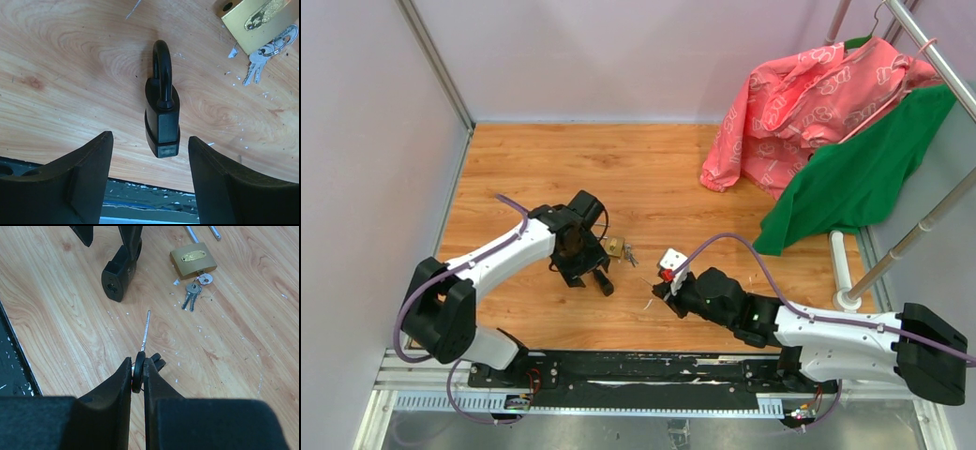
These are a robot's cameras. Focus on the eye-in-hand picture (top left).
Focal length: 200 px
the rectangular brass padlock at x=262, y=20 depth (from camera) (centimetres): 14.3
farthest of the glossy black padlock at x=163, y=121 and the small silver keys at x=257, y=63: small silver keys
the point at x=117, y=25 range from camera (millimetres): 147
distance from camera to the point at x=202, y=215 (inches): 4.1
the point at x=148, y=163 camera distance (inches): 10.9
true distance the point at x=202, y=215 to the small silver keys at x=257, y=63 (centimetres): 14.7
